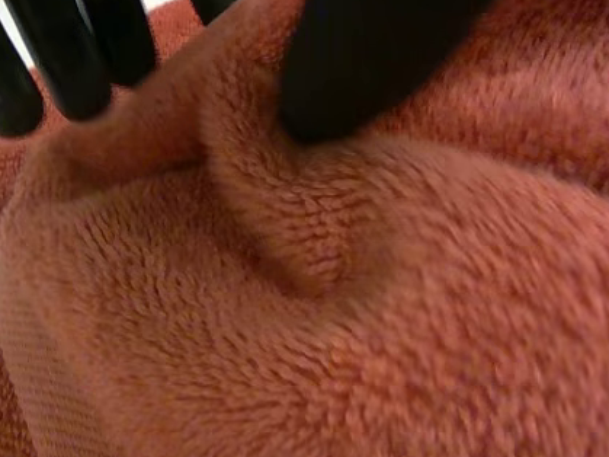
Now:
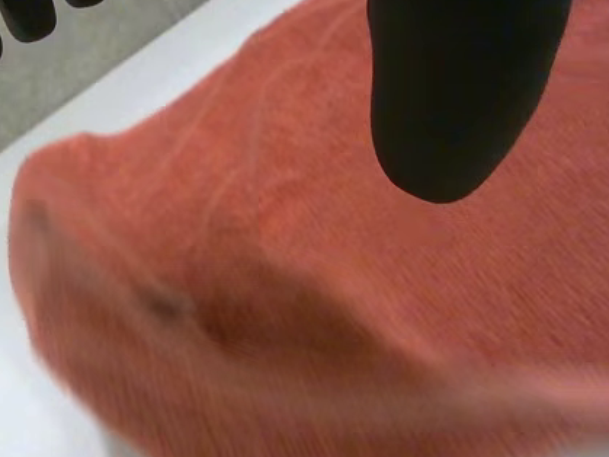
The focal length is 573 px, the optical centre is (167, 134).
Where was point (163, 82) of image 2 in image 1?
out of view
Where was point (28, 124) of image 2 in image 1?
out of view
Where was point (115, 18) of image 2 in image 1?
out of view
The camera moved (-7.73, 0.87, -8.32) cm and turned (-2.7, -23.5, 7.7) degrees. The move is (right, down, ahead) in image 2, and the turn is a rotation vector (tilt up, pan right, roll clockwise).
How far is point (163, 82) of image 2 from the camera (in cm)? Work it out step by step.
Same point in image 1: out of view, so can't triangulate
Estimated depth ≈ 59.6 cm
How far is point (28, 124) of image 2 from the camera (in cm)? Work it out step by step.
Same point in image 1: out of view, so can't triangulate
Estimated depth ≈ 69.0 cm
